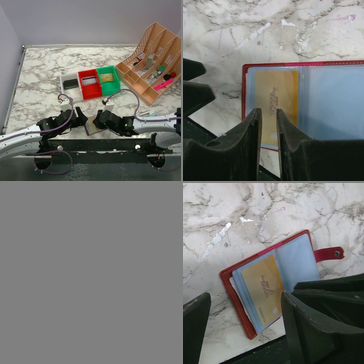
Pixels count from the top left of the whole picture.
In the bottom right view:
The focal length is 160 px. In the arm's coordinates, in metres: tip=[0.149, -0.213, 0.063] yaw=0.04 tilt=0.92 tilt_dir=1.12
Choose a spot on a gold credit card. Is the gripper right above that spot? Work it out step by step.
Gold credit card: at (262, 286)
Going straight down, the gripper lands at: (223, 287)
Error right in the picture ~ 0.052 m
Error up in the picture ~ -0.002 m
Picture right, in the arm's axes = (cos(yaw), sin(yaw)) = (cos(0.04), sin(0.04)) = (0.999, 0.040)
Picture up, in the arm's axes = (-sin(yaw), cos(yaw)) = (-0.040, 0.999)
Move = error right * picture right + error up * picture up = 0.052 * (0.999, 0.040) + (-0.002) * (-0.040, 0.999) = (0.052, 0.000) m
Goal = tip + move = (0.149, -0.213) + (0.052, 0.000) = (0.201, -0.213) m
Distance to move = sqrt(0.052**2 + 0.000**2) = 0.052 m
Lined up (within 0.02 m)? 0.052 >= 0.02, so no
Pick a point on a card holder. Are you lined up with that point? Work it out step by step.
Card holder: at (298, 262)
Going straight down, the gripper lands at: (223, 287)
Error right in the picture ~ 0.116 m
Error up in the picture ~ 0.029 m
Picture right, in the arm's axes = (cos(yaw), sin(yaw)) = (cos(0.04), sin(0.04)) = (0.999, 0.040)
Picture up, in the arm's axes = (-sin(yaw), cos(yaw)) = (-0.040, 0.999)
Move = error right * picture right + error up * picture up = 0.116 * (0.999, 0.040) + 0.029 * (-0.040, 0.999) = (0.115, 0.034) m
Goal = tip + move = (0.149, -0.213) + (0.115, 0.034) = (0.264, -0.179) m
Distance to move = sqrt(0.115**2 + 0.034**2) = 0.120 m
Lined up (within 0.02 m)? 0.120 >= 0.02, so no
